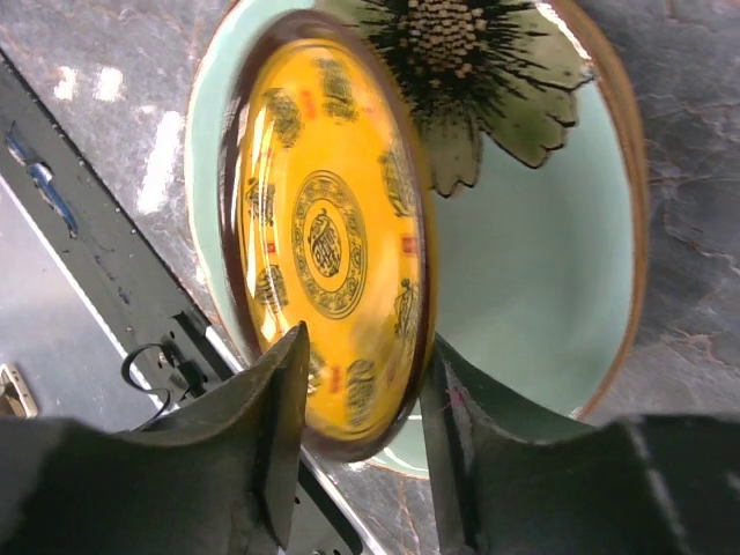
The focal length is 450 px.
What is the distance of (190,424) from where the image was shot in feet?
0.249

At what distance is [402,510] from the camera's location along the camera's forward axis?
246mm

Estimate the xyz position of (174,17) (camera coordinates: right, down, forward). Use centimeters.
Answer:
(-10.5, -14.2, 24.3)

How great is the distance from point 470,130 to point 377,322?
0.229ft

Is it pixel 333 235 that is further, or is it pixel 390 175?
pixel 333 235

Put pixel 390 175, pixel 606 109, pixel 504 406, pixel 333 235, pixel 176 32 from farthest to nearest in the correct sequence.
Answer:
pixel 176 32 → pixel 333 235 → pixel 390 175 → pixel 606 109 → pixel 504 406

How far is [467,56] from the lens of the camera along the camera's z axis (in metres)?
0.136

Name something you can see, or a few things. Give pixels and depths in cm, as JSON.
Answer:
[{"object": "pale green plate", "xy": [520, 266], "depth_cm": 14.5}, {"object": "yellow-gold patterned dish", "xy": [330, 231], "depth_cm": 17.0}]

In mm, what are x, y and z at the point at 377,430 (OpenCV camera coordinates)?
(3, 50, 149)

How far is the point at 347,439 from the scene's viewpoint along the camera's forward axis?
16.0 centimetres

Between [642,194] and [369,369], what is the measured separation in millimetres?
97

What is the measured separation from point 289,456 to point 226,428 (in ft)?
0.190

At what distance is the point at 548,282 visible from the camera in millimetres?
139

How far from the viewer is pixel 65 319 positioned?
0.444 meters

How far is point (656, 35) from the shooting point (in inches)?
5.10

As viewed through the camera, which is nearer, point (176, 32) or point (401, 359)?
point (401, 359)

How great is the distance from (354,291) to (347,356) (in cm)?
2.5

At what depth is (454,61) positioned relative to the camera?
0.139m
